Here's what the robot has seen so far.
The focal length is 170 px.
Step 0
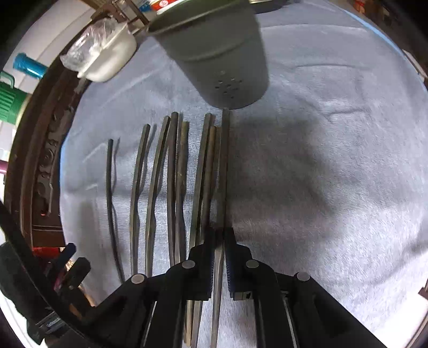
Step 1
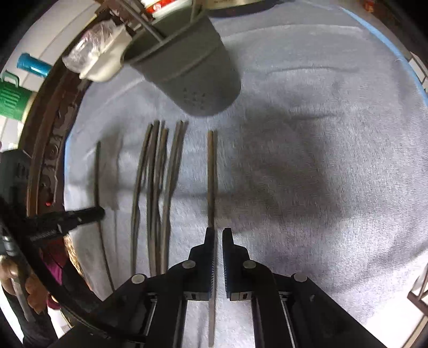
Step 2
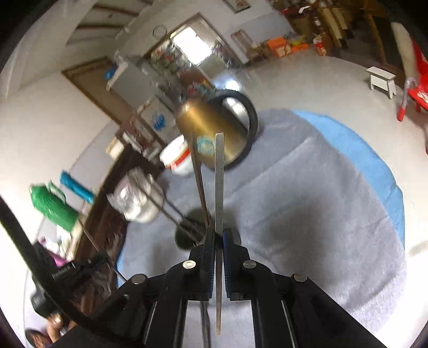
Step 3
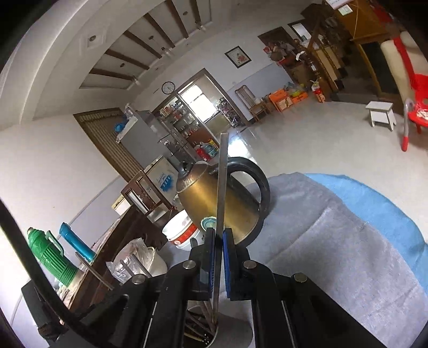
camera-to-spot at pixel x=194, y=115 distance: 412.3 cm
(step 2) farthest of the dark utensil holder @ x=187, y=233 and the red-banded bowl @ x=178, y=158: The red-banded bowl
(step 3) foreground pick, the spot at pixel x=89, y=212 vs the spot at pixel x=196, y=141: The spot at pixel x=89, y=212
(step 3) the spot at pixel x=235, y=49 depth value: 315.3 cm
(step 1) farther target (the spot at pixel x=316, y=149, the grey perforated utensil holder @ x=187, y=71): The spot at pixel x=316, y=149
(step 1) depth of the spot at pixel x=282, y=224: 12.4 cm
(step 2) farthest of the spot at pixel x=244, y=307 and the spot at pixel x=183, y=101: The spot at pixel x=183, y=101
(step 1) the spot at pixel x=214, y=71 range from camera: 10.8 cm
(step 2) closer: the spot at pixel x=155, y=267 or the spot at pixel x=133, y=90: The spot at pixel x=155, y=267
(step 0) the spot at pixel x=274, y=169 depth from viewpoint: 12.2 cm
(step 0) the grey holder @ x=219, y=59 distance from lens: 8.3 cm
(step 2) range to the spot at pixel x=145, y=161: 94.3 cm
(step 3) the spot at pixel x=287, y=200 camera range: 39.2 cm
